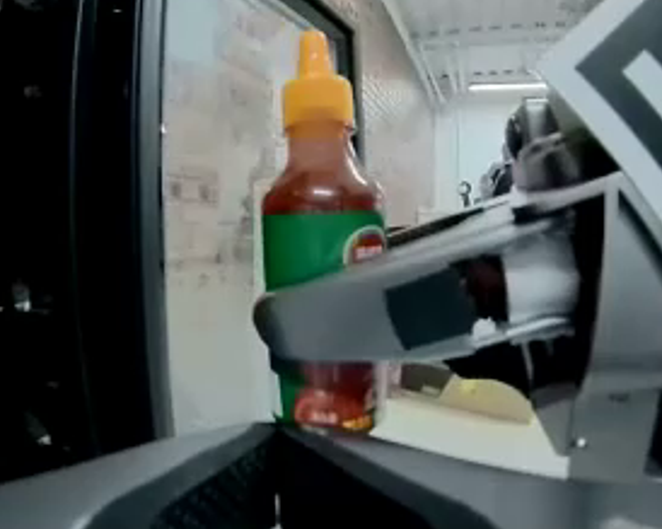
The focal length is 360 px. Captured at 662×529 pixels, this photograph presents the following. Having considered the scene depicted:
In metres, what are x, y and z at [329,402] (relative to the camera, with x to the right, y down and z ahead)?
(0.000, 0.052, 0.134)

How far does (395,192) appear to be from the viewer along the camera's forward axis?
2930 mm

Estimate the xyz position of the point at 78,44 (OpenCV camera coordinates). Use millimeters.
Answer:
(-187, -170, 209)

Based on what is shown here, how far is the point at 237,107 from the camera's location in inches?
13.05

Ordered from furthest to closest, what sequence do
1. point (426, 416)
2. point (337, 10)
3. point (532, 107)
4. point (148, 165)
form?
point (426, 416)
point (337, 10)
point (148, 165)
point (532, 107)

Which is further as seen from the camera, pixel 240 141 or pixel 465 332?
pixel 240 141

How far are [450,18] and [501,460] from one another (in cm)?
388.0

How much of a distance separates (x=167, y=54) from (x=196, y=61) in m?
0.034

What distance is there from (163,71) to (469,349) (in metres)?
0.256

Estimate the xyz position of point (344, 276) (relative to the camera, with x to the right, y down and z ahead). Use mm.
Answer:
(4, 4, 111)

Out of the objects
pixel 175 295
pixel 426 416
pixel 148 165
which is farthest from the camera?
pixel 426 416

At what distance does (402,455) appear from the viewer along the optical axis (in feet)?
0.291

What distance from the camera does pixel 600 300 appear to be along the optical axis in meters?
0.084

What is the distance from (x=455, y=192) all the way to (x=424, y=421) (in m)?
3.768

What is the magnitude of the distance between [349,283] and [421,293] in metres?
0.021

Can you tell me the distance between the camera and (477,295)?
4.17 inches

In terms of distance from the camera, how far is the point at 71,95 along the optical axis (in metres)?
0.213

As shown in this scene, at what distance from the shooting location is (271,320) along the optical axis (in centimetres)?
12.0

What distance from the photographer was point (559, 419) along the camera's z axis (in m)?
0.113

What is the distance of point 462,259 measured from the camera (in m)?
0.100

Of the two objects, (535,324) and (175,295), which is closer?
(535,324)

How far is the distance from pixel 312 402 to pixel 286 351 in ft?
0.087

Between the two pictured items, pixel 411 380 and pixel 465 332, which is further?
pixel 411 380
